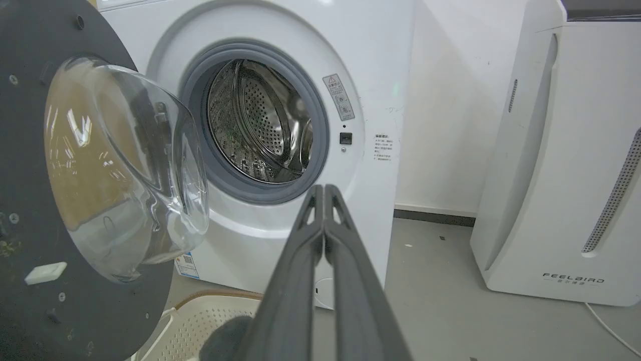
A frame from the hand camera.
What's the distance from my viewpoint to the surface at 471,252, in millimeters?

839 mm

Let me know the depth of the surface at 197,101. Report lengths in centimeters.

52.6 cm

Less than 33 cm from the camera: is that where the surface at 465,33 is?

No

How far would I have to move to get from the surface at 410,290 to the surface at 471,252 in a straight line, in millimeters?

297 mm

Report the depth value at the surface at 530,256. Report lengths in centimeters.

60.1 cm

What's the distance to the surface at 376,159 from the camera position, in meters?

0.432 m

